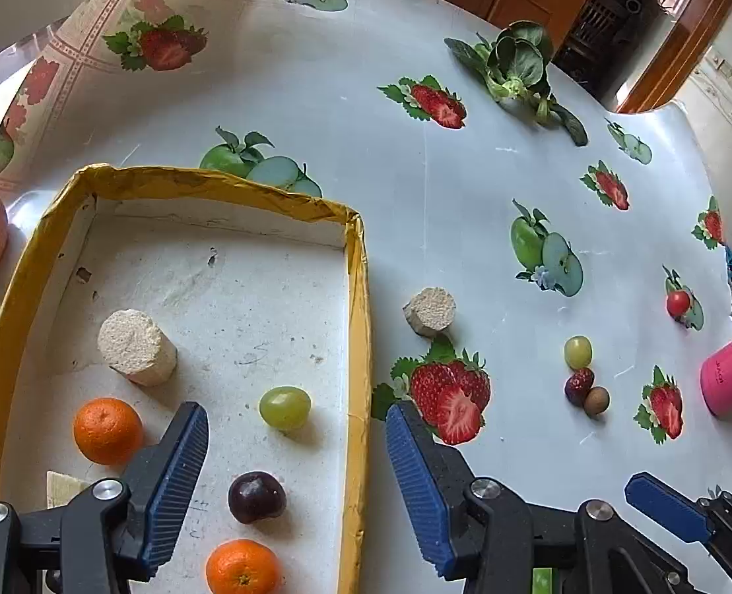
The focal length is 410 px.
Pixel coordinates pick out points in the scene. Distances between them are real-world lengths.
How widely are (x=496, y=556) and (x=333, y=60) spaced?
378mm

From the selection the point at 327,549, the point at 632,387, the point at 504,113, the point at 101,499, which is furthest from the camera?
the point at 504,113

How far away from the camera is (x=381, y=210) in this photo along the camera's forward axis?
0.297 metres

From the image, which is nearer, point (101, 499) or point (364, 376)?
point (101, 499)

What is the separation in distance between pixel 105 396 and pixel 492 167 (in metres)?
0.354

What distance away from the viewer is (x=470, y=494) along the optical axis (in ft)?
0.253

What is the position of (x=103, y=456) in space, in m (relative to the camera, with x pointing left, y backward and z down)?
(0.121, -0.151, 0.076)

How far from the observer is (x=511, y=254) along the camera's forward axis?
324 millimetres

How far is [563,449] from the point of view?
0.854 ft

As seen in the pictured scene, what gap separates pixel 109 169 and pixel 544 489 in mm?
352

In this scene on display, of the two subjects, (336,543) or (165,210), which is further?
(165,210)

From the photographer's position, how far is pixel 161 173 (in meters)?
0.217

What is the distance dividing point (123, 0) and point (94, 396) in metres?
0.330

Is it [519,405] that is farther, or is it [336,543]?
[519,405]

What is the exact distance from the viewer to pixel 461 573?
0.064 meters

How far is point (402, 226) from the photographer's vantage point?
0.298 m

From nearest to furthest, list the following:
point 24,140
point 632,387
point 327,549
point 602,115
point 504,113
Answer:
point 327,549
point 24,140
point 632,387
point 504,113
point 602,115

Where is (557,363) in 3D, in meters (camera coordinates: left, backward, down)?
(-0.154, -0.296, 0.051)

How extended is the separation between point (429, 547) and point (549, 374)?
251 millimetres

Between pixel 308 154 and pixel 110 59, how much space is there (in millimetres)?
199

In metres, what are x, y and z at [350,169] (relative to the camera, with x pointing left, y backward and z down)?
(0.010, -0.300, -0.097)

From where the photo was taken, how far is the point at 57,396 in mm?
174

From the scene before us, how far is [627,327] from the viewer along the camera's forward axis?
0.339 meters
